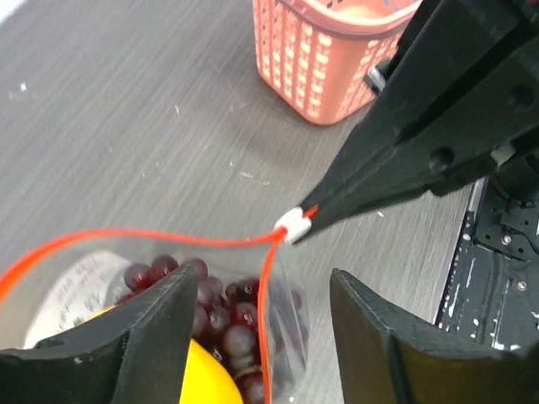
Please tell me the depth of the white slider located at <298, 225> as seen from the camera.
about 17.2 centimeters
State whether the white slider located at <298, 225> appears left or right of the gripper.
right
